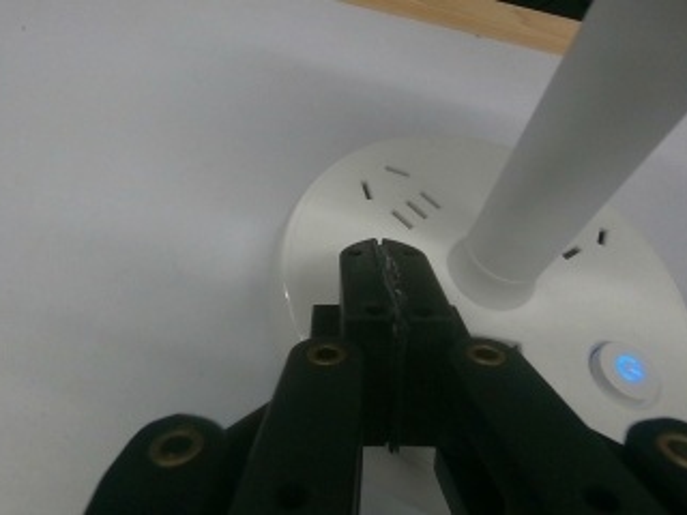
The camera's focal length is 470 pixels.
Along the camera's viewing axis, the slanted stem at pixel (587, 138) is 84 mm out.
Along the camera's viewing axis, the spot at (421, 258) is 104 mm out.
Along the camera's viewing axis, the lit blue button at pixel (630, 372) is 117 mm out.
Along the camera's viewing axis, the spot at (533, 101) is 238 mm out.
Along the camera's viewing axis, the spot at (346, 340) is 75 mm out.
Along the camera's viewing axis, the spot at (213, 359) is 134 mm out.
